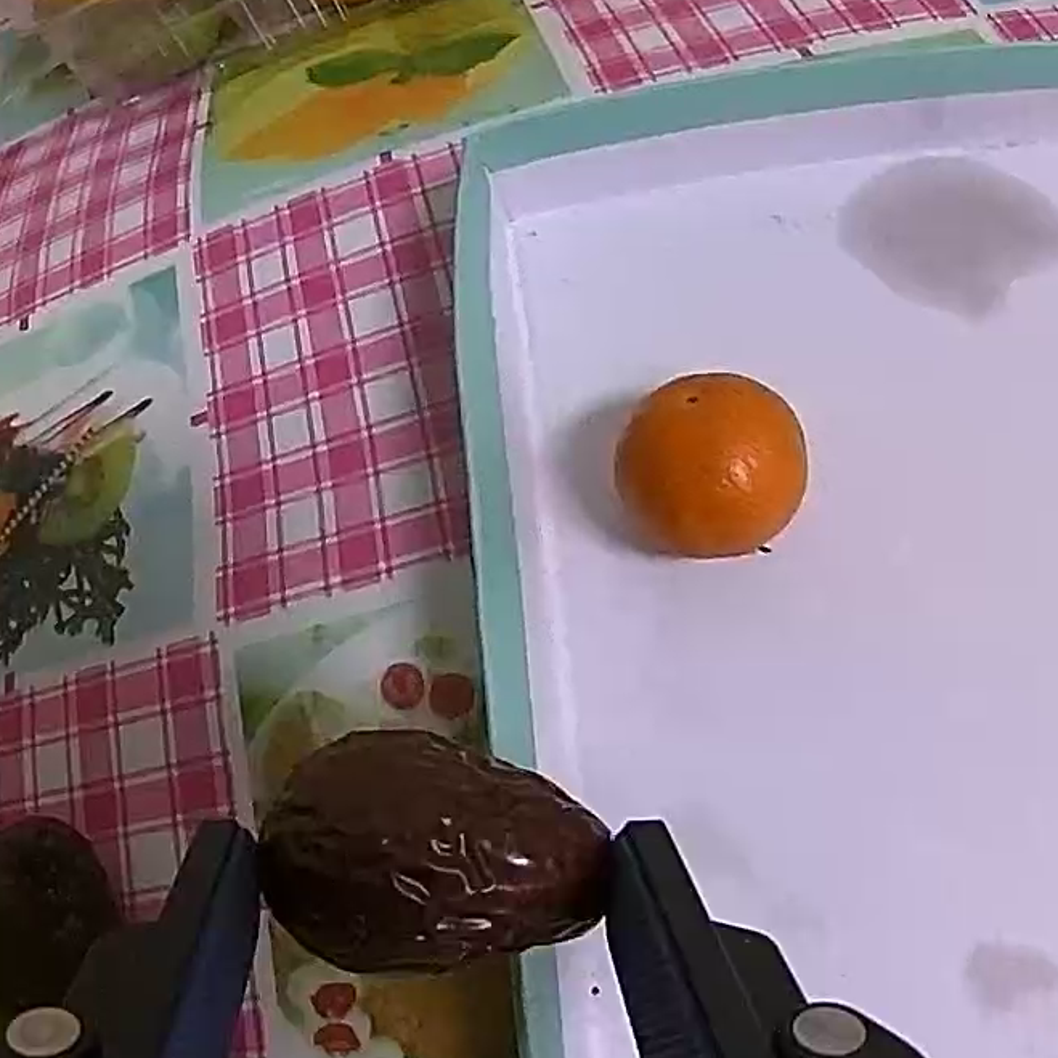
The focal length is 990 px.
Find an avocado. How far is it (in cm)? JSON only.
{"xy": [427, 874], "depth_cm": 11.0}
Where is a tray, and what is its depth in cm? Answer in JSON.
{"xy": [484, 520], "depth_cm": 17.6}
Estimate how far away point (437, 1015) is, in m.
0.17
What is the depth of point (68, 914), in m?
0.18
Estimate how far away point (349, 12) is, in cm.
30.5
